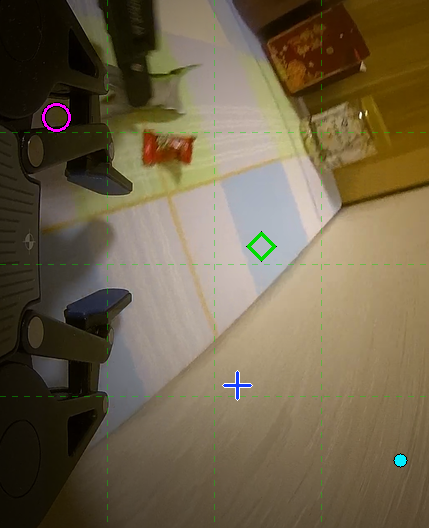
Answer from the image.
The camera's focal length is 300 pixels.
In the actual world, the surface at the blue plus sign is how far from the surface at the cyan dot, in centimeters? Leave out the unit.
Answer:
11.0
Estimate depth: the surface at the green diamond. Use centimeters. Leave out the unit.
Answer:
31.1
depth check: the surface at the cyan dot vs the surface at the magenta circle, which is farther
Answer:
surface at the magenta circle
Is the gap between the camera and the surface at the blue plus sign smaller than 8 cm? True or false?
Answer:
False
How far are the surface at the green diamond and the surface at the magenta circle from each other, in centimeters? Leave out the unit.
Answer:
22.4
